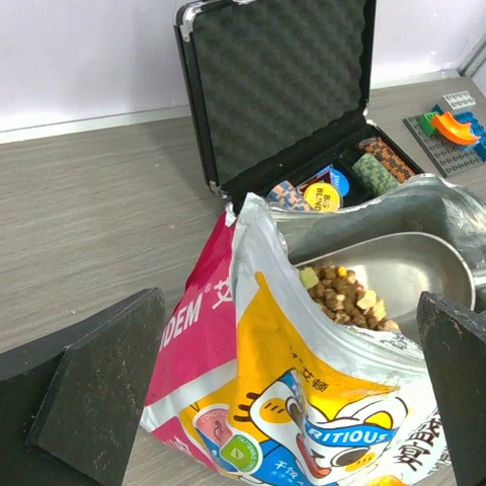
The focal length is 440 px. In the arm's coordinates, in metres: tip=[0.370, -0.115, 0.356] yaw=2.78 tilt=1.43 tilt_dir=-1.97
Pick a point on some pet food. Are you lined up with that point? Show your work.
Pet food: at (352, 306)
Spot straight below the gripper: (211, 410)
Gap right in the image ≈ 0.074 m
Gap up in the image ≈ 0.053 m
Image right, in the arm's axes = (cos(yaw), sin(yaw)) = (cos(2.78), sin(2.78)) = (-0.935, 0.354)
Image up, in the arm's axes = (-sin(yaw), cos(yaw)) = (-0.354, -0.935)
Move = gap right × image right + gap up × image up = 0.074 × (-0.935, 0.354) + 0.053 × (-0.354, -0.935) = (-0.088, -0.023) m
New position = tip + move = (0.370, -0.115) + (-0.088, -0.023) = (0.282, -0.138) m
Distance to move = √((-0.088)² + (-0.023)²) = 0.091 m
Lined up (within 0.02 m)? 0.091 ≥ 0.02, so no
